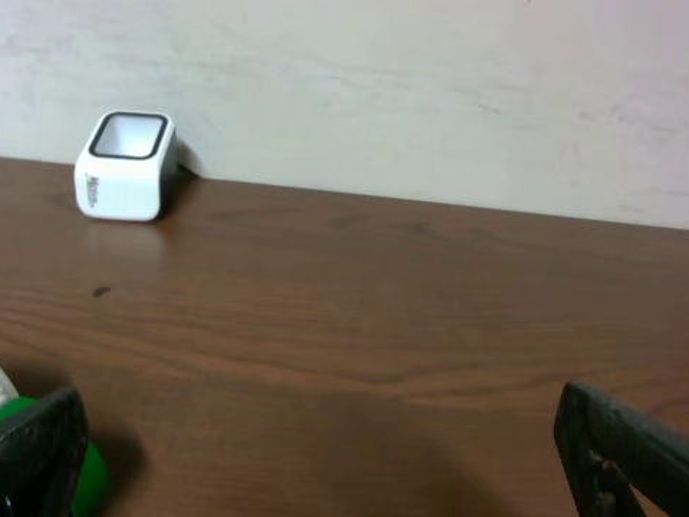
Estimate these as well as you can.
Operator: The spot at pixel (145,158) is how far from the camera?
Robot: Roughly 47.3 cm.
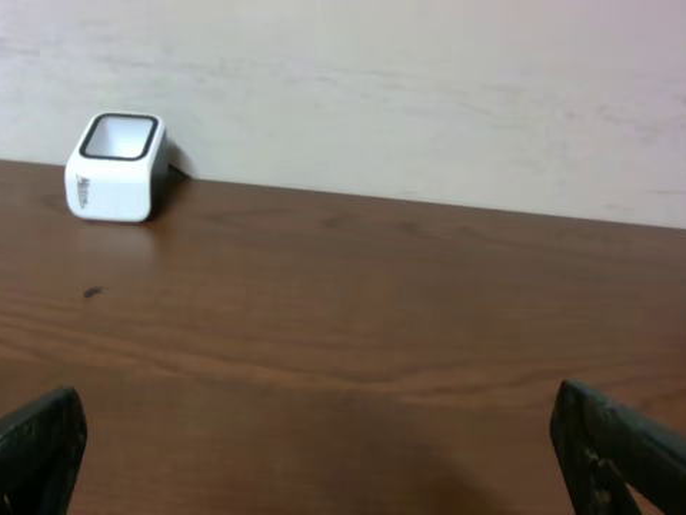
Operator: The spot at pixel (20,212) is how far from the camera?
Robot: Roughly 47.6 cm.
